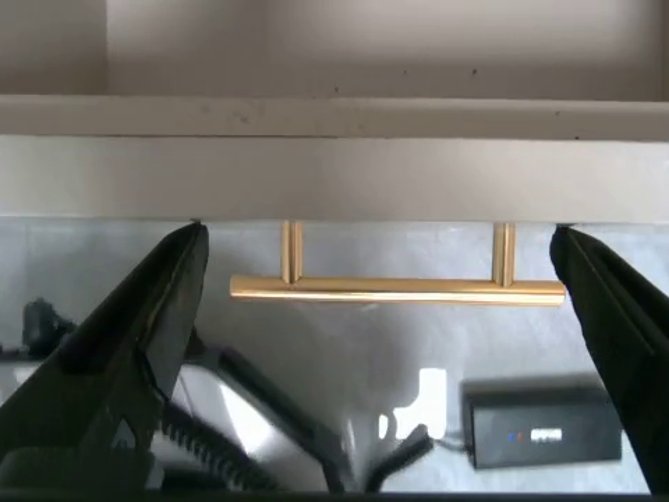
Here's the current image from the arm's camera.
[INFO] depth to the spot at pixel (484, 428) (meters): 0.662
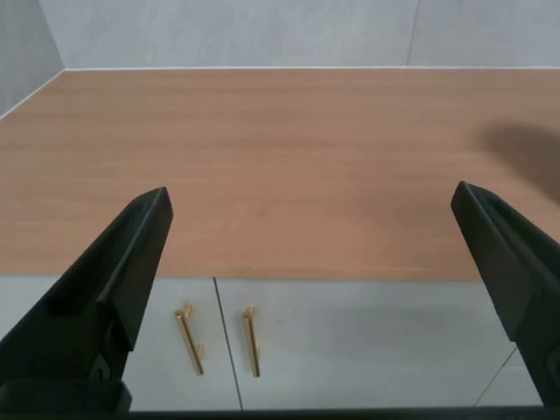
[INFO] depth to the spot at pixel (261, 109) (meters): 0.719
